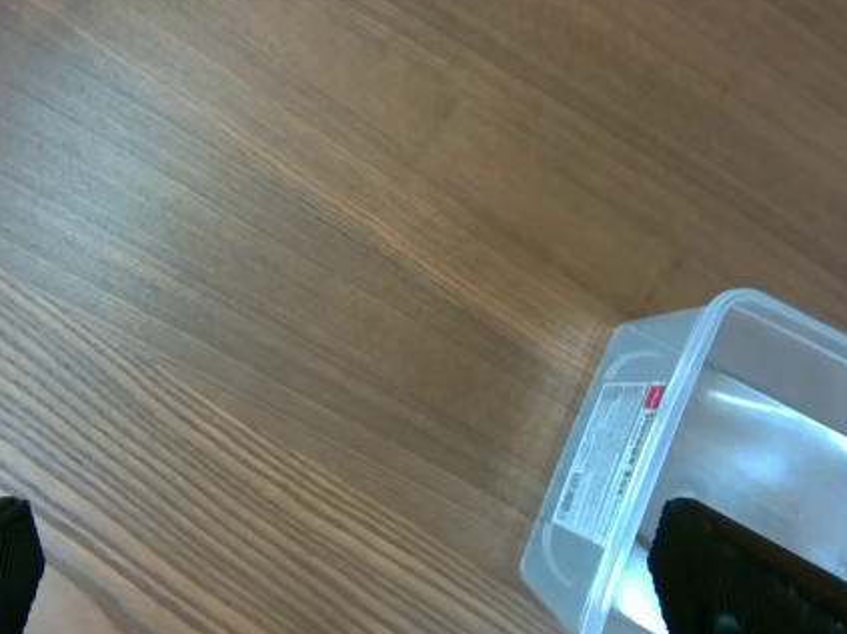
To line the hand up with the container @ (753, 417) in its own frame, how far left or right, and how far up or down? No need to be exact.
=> You'd move 24 cm right and 16 cm down.
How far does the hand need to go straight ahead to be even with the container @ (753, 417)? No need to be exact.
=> 25 cm from the fingertips.
